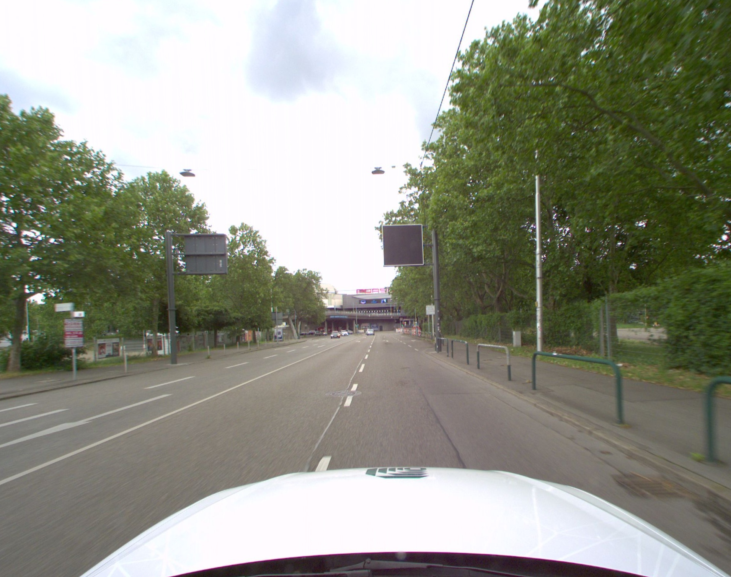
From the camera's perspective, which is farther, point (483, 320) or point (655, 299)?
point (483, 320)

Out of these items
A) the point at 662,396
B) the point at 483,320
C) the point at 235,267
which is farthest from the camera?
the point at 235,267

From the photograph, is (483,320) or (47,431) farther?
(483,320)

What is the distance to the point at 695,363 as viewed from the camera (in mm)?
7910

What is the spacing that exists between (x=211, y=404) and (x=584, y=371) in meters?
9.70

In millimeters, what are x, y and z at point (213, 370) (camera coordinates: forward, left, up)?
(17258, 6916, -3762)

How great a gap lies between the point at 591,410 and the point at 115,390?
13.2 metres

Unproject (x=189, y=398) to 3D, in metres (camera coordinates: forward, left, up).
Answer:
(9.27, 4.33, -2.71)

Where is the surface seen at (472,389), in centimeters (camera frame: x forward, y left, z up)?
(868, -261, -244)

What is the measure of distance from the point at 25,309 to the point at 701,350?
25.1m

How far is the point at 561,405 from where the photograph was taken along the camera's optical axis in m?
6.22

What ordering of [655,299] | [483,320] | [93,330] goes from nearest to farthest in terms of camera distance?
[655,299] → [483,320] → [93,330]

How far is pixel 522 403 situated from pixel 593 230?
376 inches

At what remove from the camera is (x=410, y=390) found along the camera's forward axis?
8.95 metres

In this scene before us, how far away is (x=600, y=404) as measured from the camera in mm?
6106

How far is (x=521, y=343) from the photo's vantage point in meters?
21.3

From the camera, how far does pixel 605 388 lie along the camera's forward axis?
7471 mm

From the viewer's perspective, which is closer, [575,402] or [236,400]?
[575,402]

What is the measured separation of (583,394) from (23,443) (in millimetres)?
9704

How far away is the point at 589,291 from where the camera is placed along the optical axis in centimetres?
3187

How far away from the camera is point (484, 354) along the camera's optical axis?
17596 millimetres

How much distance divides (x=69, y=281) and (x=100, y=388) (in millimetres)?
7095

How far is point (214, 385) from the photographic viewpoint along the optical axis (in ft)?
38.3
